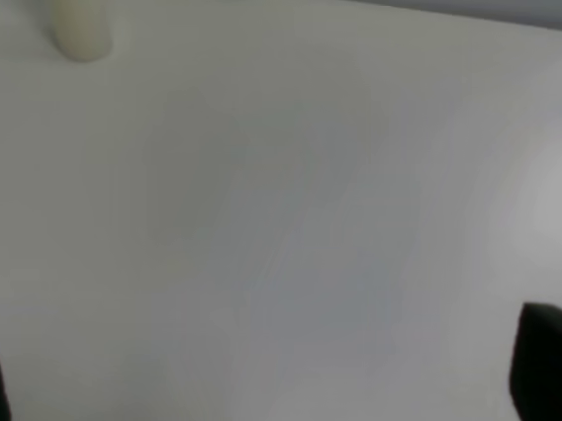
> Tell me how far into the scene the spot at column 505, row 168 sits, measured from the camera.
0.480 m
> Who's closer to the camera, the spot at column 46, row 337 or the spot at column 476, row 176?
the spot at column 46, row 337
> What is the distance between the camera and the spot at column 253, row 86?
0.538 m
